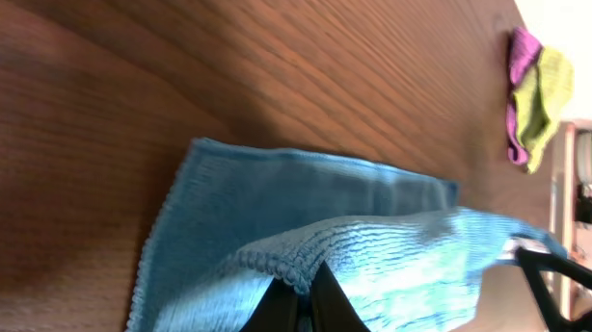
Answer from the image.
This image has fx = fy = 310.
Tell me how much more distant the spot at pixel 197,312 is than the spot at pixel 29,113. Answer in a sentence.
Answer:
The spot at pixel 197,312 is more remote from the camera than the spot at pixel 29,113 by 2.9 centimetres.
What is the distance between the spot at pixel 490,224 and the spot at pixel 184,123, measured point to point? Answer in a sentence.
Answer:
Taking depth into account, the spot at pixel 490,224 and the spot at pixel 184,123 are 22.4 centimetres apart.
Distance from camera to the spot at pixel 557,174 minus distance to the spot at pixel 490,224: what is it? Answer in a sentence.
Answer:
With the spot at pixel 490,224 set to zero depth, the spot at pixel 557,174 sits at 79.1 centimetres.
The spot at pixel 197,312 to the spot at pixel 557,174, how far? Answer in a sentence.
Answer:
The distance of the spot at pixel 197,312 from the spot at pixel 557,174 is about 127.7 centimetres.
